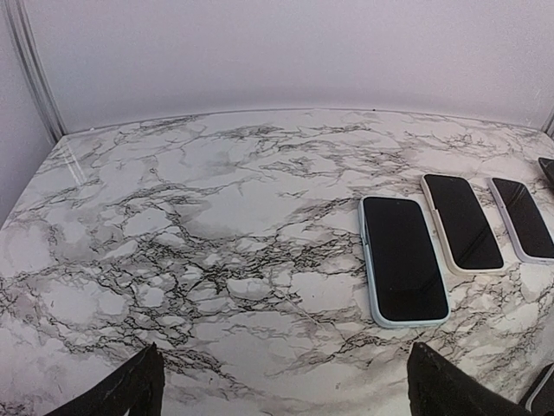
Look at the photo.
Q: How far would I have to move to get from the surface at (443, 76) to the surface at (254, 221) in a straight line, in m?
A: ~0.470m
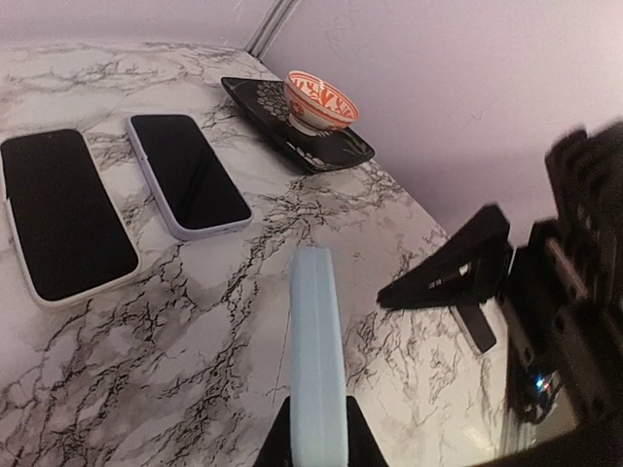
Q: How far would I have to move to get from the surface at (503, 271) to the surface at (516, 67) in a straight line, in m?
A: ~0.475m
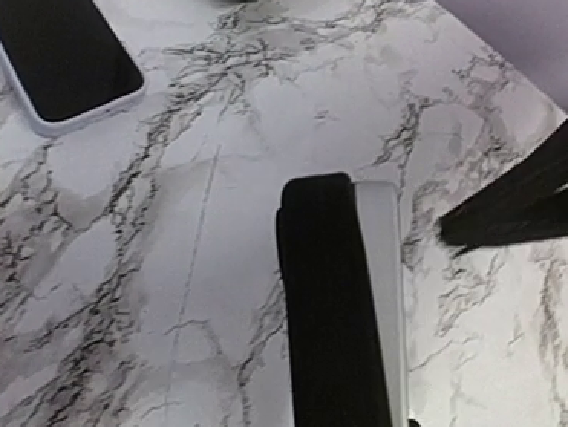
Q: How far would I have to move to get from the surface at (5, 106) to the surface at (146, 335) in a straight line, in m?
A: ~0.152m
